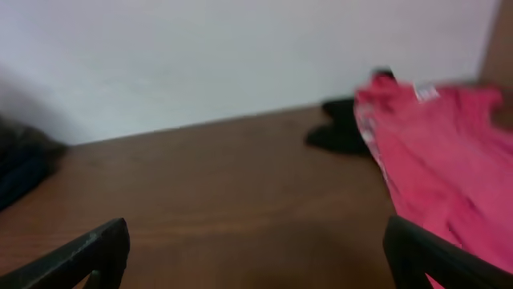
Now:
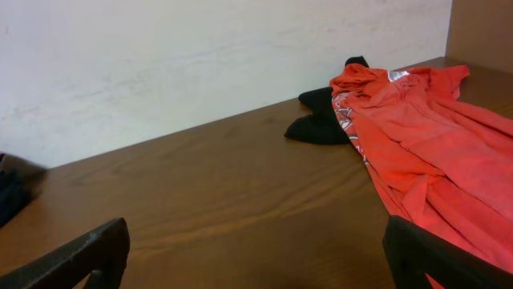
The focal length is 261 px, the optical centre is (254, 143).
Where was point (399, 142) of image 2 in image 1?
[422, 161]
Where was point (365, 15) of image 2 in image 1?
[398, 28]
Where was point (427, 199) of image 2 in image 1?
[448, 222]
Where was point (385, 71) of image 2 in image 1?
[411, 86]
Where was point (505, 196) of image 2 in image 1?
out of view
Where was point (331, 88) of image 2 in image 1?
[355, 98]
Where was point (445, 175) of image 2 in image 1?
[468, 200]
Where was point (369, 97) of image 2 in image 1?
[395, 112]
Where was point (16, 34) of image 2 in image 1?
[56, 14]
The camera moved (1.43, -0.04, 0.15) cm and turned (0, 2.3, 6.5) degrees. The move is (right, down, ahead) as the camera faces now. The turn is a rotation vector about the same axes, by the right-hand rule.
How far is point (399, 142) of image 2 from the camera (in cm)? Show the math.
Same point in image 1: (422, 161)
Lens distortion: small
Corrected for the turn = (422, 161) rotated by (0, -2.3, -6.5) degrees = (408, 142)
Parallax in x = 408 − 399 = 9 px, too small to triangulate
Depth ≈ 35.9 cm
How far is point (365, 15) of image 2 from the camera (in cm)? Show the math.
Same point in image 1: (398, 28)
Lens distortion: small
Corrected for the turn = (398, 28) rotated by (0, -2.3, -6.5) degrees = (371, 16)
Parallax in x = 371 − 365 = 6 px, too small to triangulate
Depth ≈ 55.7 cm
